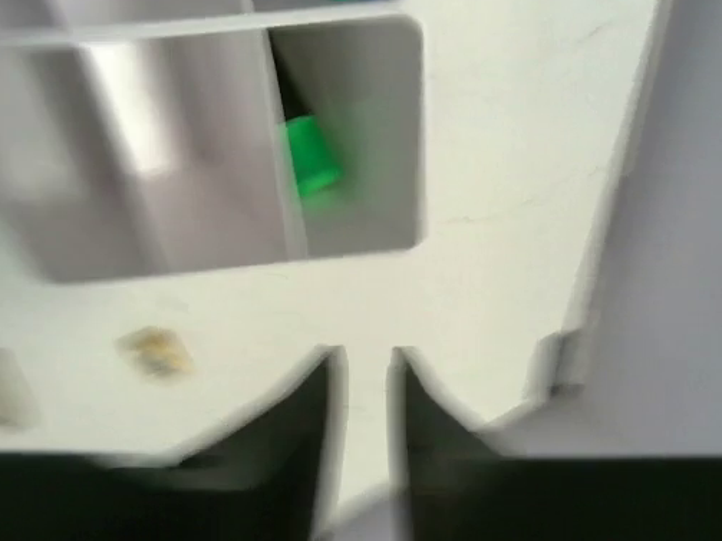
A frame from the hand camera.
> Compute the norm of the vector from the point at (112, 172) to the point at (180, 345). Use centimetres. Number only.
12.4
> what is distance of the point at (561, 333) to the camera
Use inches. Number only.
23.3
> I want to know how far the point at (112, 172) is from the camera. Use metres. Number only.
0.293
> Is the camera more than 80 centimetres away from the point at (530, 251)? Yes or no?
No.
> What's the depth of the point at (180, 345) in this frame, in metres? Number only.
0.369
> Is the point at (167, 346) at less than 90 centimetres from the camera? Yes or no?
Yes.
